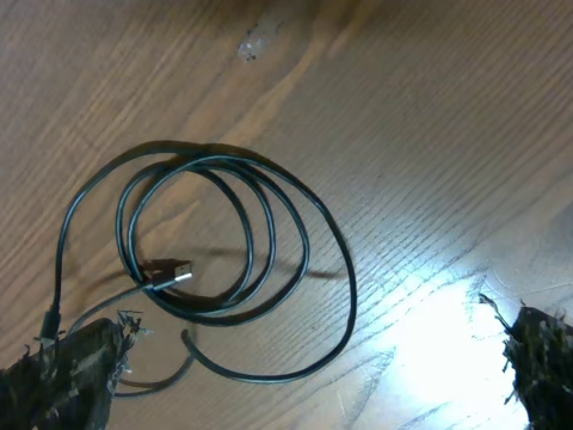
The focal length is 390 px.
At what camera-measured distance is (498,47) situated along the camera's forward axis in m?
0.232

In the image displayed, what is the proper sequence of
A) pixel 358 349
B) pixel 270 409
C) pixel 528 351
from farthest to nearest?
pixel 270 409, pixel 358 349, pixel 528 351

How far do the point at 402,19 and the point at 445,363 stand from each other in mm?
243

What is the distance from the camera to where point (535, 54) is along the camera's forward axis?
0.229 meters

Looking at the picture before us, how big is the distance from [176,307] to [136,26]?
0.688ft

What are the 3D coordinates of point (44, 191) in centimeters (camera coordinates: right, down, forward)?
(-19.3, -1.9, 31.8)

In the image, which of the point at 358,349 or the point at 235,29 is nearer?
the point at 235,29

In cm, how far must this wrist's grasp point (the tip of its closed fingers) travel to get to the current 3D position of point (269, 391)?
24.9

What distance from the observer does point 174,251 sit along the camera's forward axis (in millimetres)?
306

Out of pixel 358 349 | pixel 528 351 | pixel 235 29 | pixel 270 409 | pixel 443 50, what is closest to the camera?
pixel 528 351

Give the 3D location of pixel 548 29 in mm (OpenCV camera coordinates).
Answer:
(160, -113, 224)

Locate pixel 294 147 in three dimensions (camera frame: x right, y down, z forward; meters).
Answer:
(0.006, -0.047, 0.271)

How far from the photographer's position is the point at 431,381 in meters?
0.288

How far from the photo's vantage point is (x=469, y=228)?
258 mm

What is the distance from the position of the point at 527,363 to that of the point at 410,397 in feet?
0.799

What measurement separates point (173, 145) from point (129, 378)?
206 millimetres

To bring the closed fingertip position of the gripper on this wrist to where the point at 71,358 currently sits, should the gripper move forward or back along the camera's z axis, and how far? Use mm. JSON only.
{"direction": "back", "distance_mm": 19}

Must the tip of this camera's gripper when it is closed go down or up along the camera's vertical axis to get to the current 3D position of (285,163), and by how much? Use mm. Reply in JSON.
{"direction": "up", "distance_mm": 71}

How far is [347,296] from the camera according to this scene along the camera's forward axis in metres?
0.286

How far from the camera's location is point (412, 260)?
27.1 cm

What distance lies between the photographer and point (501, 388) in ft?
0.912

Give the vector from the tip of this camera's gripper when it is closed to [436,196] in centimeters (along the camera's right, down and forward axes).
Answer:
(9.7, -4.7, 16.4)

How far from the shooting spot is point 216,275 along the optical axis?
0.996ft

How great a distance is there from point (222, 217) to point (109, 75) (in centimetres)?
13.2

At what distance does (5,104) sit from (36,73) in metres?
0.038

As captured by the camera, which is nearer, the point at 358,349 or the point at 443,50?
the point at 443,50

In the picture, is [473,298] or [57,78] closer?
[473,298]
